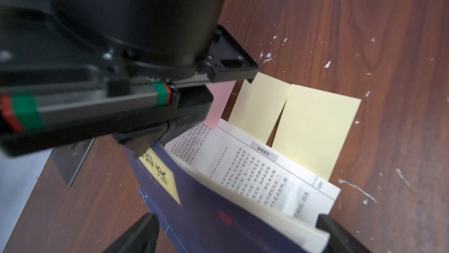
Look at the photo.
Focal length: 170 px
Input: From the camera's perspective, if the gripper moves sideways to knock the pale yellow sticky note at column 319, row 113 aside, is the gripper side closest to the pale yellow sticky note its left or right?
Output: Right.
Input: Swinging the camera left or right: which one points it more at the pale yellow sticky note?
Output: Right.
